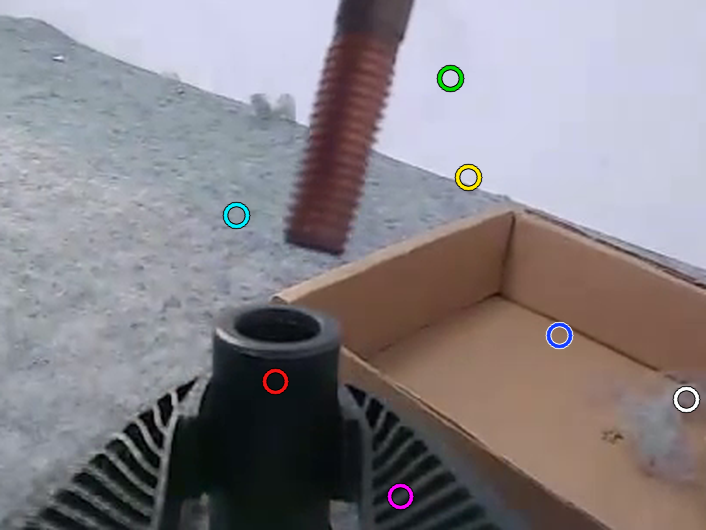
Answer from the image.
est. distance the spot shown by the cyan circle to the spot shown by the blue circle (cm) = 17.2
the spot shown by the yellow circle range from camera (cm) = 51.2
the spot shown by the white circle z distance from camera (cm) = 30.2
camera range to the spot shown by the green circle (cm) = 49.9
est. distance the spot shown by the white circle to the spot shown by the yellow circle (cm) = 24.2
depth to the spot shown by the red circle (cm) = 11.0
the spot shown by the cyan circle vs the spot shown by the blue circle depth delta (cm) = 6.4
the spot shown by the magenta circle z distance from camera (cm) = 9.6
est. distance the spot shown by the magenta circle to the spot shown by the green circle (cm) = 43.3
